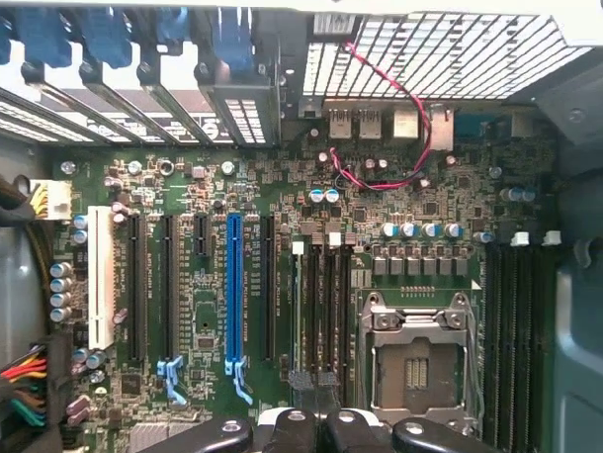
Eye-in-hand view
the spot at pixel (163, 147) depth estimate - 24.4 centimetres
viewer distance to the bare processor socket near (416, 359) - 24.8 centimetres
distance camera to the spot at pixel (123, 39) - 12.4 centimetres
